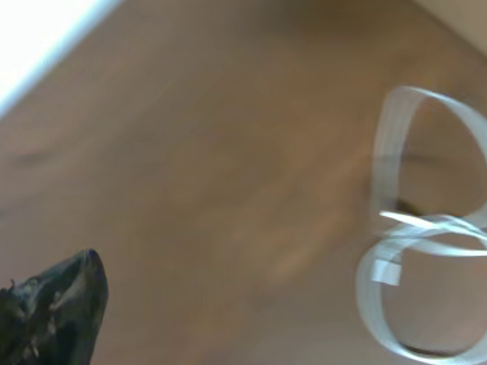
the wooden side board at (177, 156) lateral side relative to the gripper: left
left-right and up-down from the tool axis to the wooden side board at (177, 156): left by 4.9 in / down by 4.4 in
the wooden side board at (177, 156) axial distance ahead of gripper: 11.3 in
